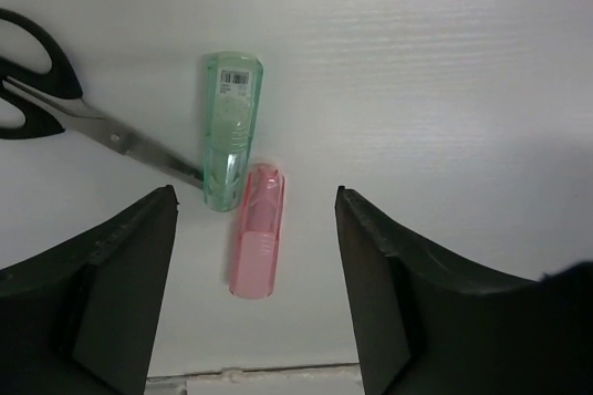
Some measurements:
How far do the fingertips need to slide left or right to match up with the scissors?
1. left 10.3 cm 2. right 10.3 cm
1. left 10.3 cm
What is the depth gap between the gripper fingertips and the scissors, along the approach direction only?
1. 4.0 cm 2. 7.1 cm
2. 7.1 cm
How far off is the green highlighter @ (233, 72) from the hand's fingertips?
1. 24.1 cm 2. 7.9 cm 3. 13.8 cm 4. 4.5 cm
2. 7.9 cm
